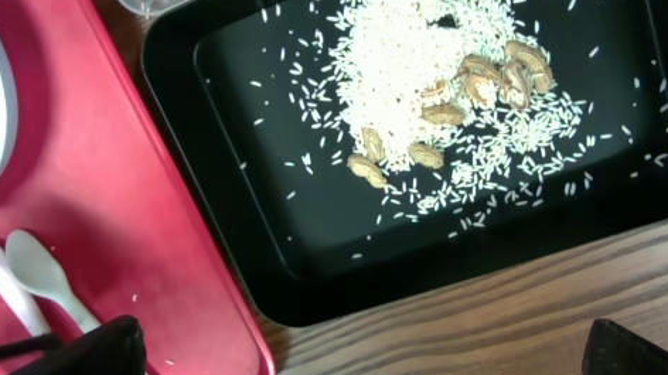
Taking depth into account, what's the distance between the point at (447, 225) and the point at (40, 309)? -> 292 mm.
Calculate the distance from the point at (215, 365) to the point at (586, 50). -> 313 mm.
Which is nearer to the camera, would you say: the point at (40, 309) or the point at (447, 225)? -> The point at (447, 225).
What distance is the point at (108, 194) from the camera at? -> 306 mm.
